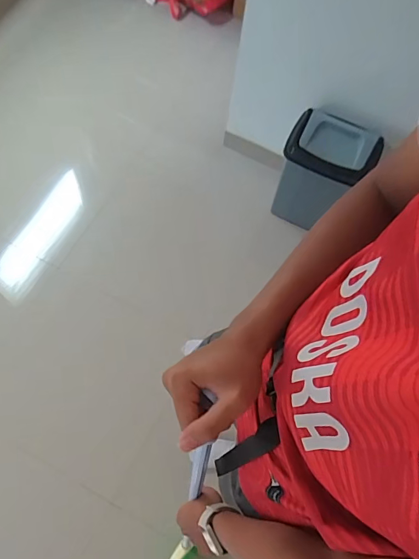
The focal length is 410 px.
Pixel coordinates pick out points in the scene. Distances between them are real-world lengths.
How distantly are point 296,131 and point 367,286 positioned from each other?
45.26 inches

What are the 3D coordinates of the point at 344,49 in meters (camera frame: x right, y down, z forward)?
(0.465, -0.787, 1.628)

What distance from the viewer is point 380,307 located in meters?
0.30

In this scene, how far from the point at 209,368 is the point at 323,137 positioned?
3.786 feet

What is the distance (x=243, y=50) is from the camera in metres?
1.50

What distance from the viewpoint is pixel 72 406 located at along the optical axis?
1.35 metres

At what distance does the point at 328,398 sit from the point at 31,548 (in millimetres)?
1235

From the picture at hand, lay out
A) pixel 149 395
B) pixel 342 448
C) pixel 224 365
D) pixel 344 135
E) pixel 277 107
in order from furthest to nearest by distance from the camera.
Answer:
1. pixel 277 107
2. pixel 149 395
3. pixel 344 135
4. pixel 224 365
5. pixel 342 448

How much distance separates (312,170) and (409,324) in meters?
1.17

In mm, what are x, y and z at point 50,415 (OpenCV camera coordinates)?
(-537, 463, 1308)

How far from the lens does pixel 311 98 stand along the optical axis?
1709 millimetres

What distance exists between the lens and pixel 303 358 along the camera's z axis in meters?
0.33

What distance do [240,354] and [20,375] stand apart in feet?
3.98

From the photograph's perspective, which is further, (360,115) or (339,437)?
(360,115)

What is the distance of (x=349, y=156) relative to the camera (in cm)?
133.3

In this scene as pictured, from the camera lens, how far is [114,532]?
1152 mm

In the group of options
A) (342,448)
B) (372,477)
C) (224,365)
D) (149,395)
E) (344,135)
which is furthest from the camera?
(149,395)

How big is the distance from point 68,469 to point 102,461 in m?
0.11

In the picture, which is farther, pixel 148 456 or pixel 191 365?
pixel 148 456

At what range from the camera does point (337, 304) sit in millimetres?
357

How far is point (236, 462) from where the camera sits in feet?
1.68

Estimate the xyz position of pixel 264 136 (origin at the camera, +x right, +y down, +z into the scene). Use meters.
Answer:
(0.207, -0.541, 1.741)

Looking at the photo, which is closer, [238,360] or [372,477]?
[372,477]
